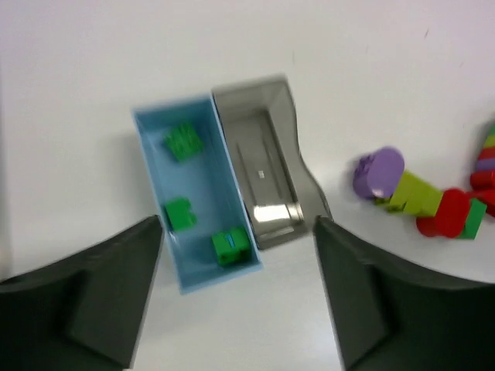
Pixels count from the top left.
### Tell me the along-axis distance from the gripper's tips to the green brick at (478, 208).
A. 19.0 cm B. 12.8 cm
B

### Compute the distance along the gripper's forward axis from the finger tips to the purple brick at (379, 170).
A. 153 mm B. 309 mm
A

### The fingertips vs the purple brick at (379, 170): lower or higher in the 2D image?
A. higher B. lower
B

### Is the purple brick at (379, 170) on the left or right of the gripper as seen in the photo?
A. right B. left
A

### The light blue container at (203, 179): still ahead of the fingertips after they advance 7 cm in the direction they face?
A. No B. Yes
B

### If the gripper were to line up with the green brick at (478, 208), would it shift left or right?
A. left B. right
B

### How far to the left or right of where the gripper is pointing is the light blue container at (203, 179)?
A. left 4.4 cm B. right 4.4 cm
A

